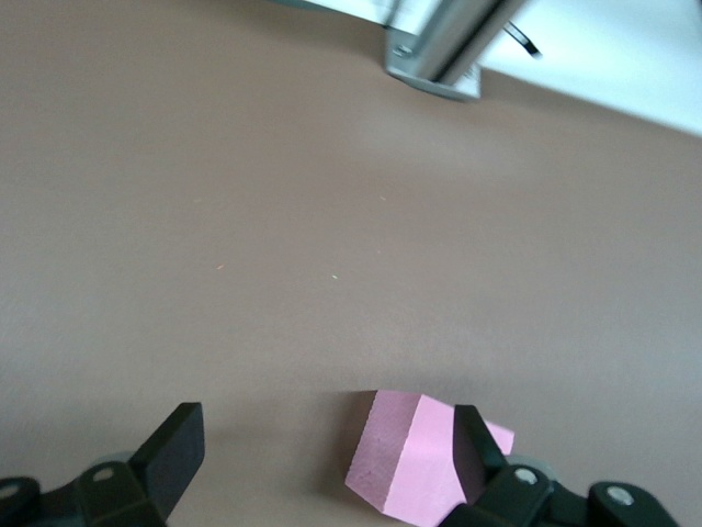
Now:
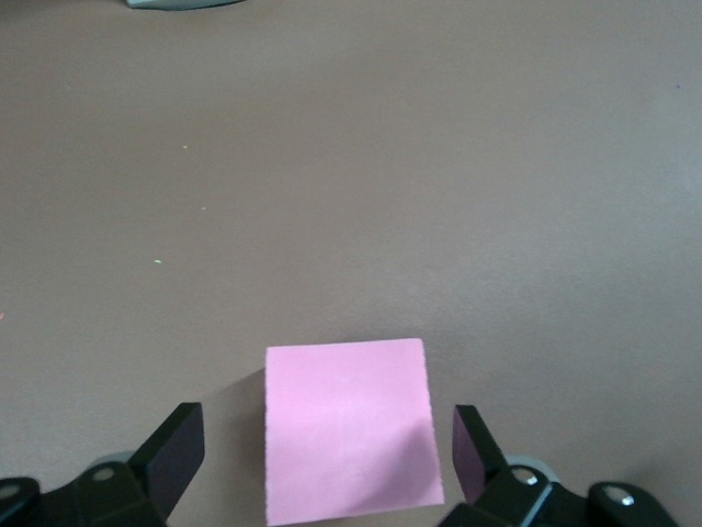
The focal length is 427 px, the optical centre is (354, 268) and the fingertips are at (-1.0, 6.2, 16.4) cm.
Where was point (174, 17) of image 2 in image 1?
[413, 93]
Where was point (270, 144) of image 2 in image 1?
[439, 222]
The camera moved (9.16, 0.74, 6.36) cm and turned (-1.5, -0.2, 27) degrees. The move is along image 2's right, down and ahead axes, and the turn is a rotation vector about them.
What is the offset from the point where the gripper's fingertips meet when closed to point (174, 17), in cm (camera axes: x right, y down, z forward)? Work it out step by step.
In image 1: (413, 93)
Lens distortion: small
With the camera's turn undone = (413, 93) rotated by (1.5, 0.2, -27) degrees = (326, 72)
Shift in x = 326 - 174 = 152 px
Pixels from centre = 326 - 354 = -28 px
Depth = (focal length * move right - pixels from centre * move ahead) / shift = (427 * 9.16 - (-28) * 6.36) / 152 = (3911.32 - (-178.08)) / 152 = 4089.4 / 152 = 26.9 cm
Right of the camera: about -11.5 cm
Down from the camera: about -16.0 cm
From the fingertips = (right, down, depth) - fingertips = (-11.5, -16.0, 26.9) - (-1.0, 6.2, 16.4) = (-10.5, -22.2, 10.5) cm
Between the fingers? no
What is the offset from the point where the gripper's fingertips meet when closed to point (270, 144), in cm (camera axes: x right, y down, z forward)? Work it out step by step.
In image 1: (439, 222)
Lens distortion: small
With the camera's turn undone = (439, 222) rotated by (1.5, 0.2, -27) degrees = (408, 177)
Shift in x = 408 - 270 = 138 px
Pixels from centre = 408 - 354 = 54 px
Depth = (focal length * move right - pixels from centre * move ahead) / shift = (427 * 9.16 - 54 * 6.36) / 138 = (3911.32 - 343.44) / 138 = 3567.88 / 138 = 25.9 cm
Right of the camera = (x - centre x) * depth / focal length = (270 - 354) * 25.9 / 427 = -5.1 cm
Down from the camera = (y - centre y) * depth / focal length = (144 - 268) * 25.9 / 427 = -7.5 cm
From the fingertips = (right, down, depth) - fingertips = (-5.1, -7.5, 25.9) - (-1.0, 6.2, 16.4) = (-4.1, -13.7, 9.5) cm
Between the fingers? no
